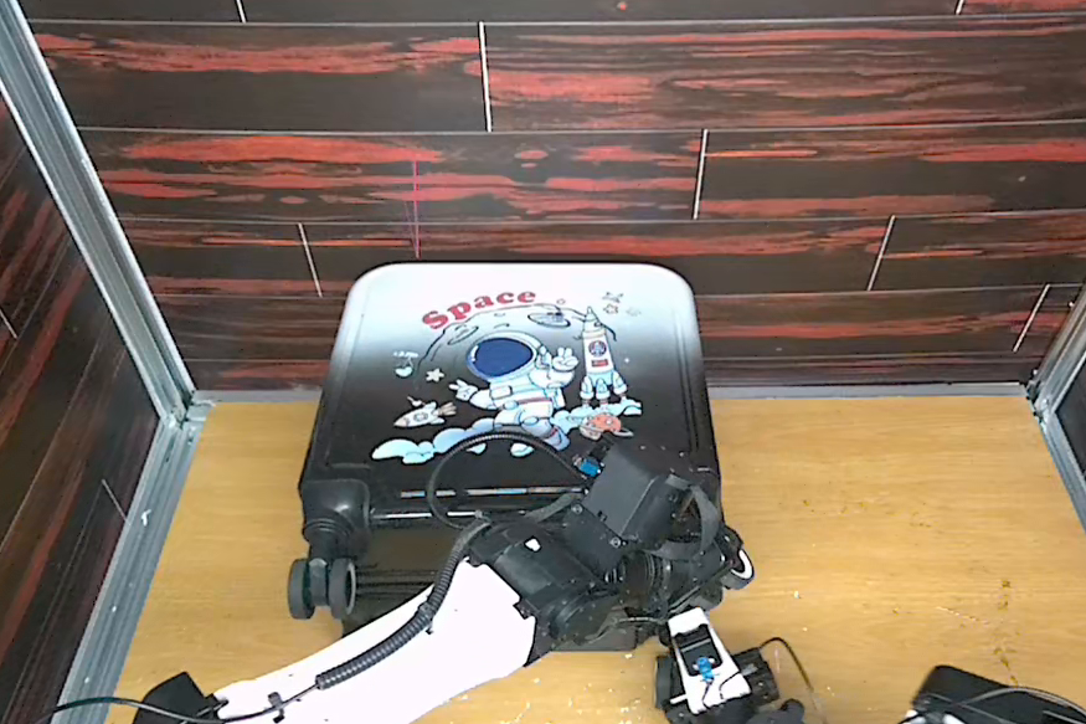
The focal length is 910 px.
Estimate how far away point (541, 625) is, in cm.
55.8
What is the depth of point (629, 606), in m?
0.658
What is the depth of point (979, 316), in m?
1.175
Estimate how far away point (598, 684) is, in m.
0.959
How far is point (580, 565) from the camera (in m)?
0.589
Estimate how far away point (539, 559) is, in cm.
57.6
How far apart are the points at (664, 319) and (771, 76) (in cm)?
25.9
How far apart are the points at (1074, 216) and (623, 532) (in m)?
0.801
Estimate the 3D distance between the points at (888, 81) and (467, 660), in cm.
73.9
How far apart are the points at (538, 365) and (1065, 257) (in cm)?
66.9
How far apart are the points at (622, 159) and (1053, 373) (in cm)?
66.4
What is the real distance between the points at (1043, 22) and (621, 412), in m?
0.555
